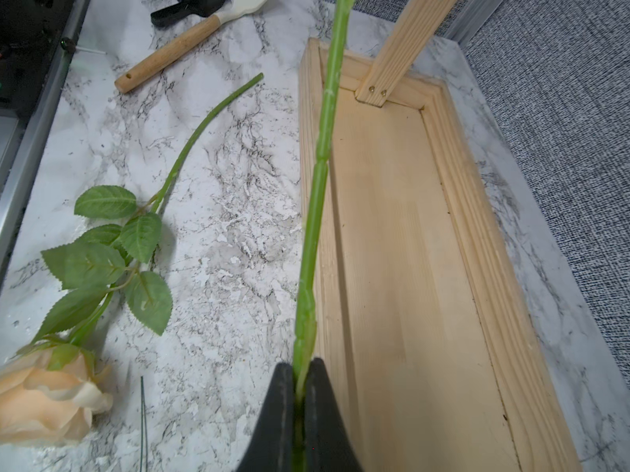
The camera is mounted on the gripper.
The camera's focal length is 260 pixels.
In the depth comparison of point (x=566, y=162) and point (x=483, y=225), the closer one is point (x=483, y=225).
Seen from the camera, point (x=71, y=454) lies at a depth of 17.3 cm.
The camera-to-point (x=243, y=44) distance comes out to 39.1 cm.
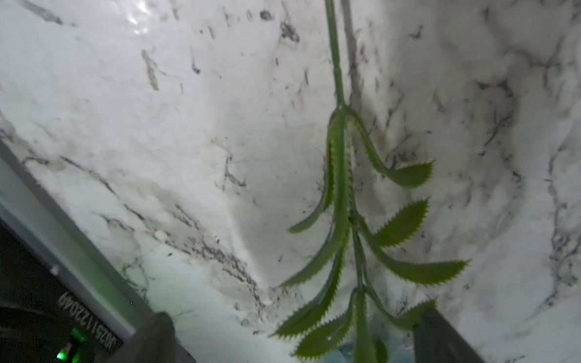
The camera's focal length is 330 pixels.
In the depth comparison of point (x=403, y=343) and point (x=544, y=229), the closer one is point (x=544, y=229).
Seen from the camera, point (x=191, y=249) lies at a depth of 14.1 cm.
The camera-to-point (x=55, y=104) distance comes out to 9.7 cm.
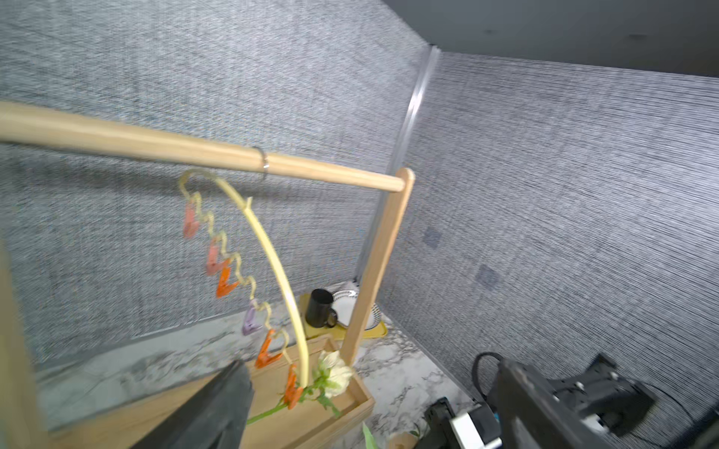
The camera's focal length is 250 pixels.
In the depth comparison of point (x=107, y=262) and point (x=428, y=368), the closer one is point (x=107, y=262).
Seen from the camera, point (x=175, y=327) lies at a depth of 68.8 cm.
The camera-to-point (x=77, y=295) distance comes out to 55.1 cm.
